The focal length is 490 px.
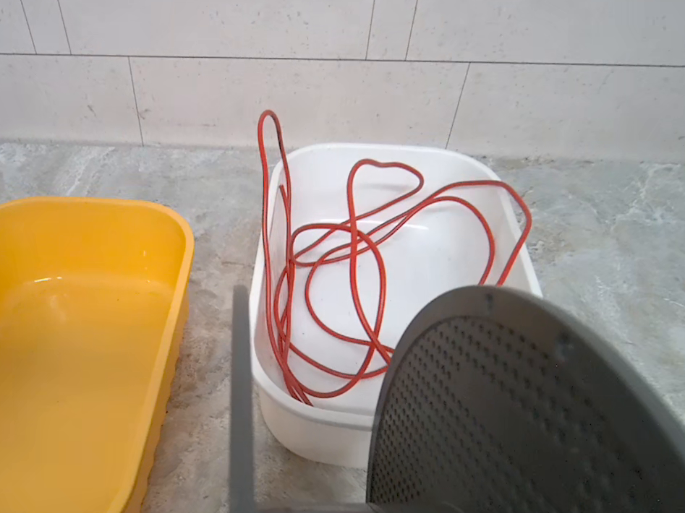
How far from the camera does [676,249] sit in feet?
1.540

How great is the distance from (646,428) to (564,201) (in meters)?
0.453

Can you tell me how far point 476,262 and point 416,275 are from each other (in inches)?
1.70

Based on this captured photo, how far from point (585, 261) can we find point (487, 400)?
14.16 inches

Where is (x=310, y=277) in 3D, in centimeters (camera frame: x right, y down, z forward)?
(-2.8, 1.8, 38.2)

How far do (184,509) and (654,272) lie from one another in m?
0.398

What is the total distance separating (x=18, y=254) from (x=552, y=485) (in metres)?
0.363

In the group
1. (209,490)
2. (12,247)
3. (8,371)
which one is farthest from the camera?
(12,247)

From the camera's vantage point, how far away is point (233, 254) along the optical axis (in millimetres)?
401

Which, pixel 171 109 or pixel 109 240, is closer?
pixel 109 240

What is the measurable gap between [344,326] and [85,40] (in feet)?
1.259

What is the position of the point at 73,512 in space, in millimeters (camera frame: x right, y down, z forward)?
(-146, 129, 224)

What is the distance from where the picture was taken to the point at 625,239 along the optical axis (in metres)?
0.474

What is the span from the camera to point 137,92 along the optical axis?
52.1 centimetres

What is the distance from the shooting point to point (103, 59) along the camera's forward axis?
19.66 inches

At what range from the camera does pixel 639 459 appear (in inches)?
3.26

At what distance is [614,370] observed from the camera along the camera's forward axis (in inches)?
3.62

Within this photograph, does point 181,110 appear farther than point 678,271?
Yes

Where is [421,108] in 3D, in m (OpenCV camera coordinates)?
(0.071, -0.134, 0.558)

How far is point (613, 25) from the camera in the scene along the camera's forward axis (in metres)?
0.530

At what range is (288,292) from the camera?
36.2 cm

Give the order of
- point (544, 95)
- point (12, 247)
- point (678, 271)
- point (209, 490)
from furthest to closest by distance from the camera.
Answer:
point (544, 95) → point (678, 271) → point (12, 247) → point (209, 490)

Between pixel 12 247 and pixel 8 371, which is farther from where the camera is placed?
pixel 12 247
